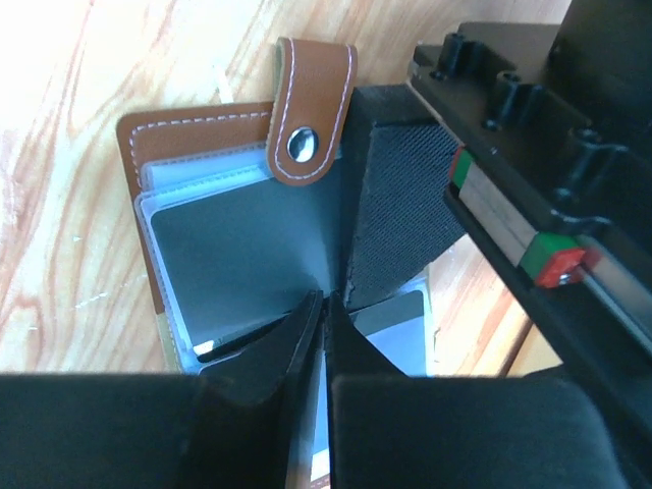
<question>distance from camera to pixel (345,260)? Give it in inches. Answer in a sentence.</question>
<answer>The depth of pixel (345,260) is 5.5 inches.</answer>
<question>Along the viewing direction, how far away is pixel (82,276)? Give it in inches. Answer in a sentence.</question>
<answer>Pixel (82,276) is at a depth of 4.8 inches.</answer>
<question>Which is the closer of the two, pixel (344,264) or pixel (297,116)? Answer in a sentence.</question>
<answer>Looking at pixel (344,264) and pixel (297,116), what sits nearer the lens is pixel (297,116).</answer>
<question>Looking at this photo, what's the depth of pixel (552,153)? Give it in inches. Answer in a sentence.</question>
<answer>Pixel (552,153) is at a depth of 2.8 inches.</answer>
